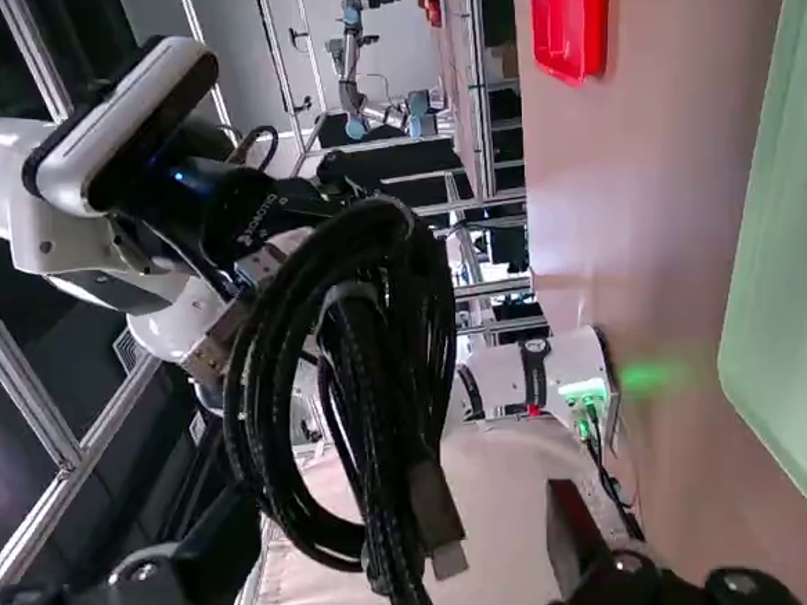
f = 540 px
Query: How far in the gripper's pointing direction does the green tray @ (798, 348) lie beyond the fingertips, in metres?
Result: 0.265
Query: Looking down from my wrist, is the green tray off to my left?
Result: no
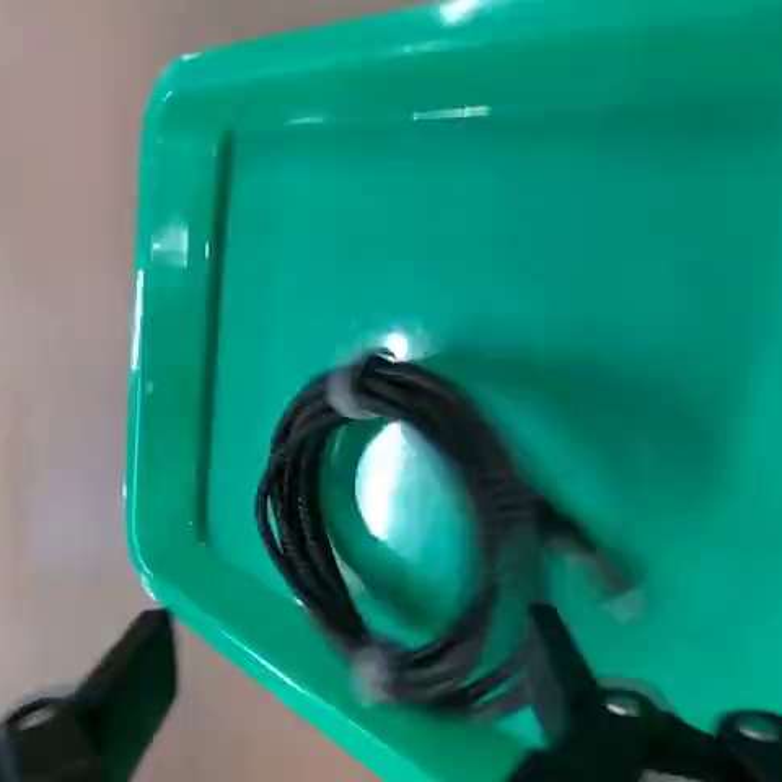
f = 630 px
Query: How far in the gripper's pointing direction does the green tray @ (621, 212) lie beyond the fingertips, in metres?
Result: 0.049
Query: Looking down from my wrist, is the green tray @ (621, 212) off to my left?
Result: no
